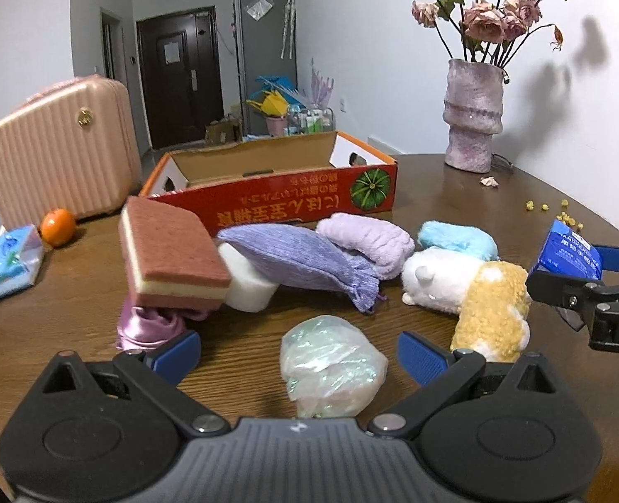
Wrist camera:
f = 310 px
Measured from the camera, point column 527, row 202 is 44.3 centimetres away.
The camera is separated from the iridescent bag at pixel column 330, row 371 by 15.2 centimetres.
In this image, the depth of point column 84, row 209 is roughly 42.2 centimetres.
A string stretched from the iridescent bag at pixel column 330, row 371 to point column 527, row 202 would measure 49.8 centimetres.
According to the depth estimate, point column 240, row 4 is 212.9 centimetres from the camera.
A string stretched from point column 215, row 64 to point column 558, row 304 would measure 481.6 centimetres.
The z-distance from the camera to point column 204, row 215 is 35.1 centimetres.
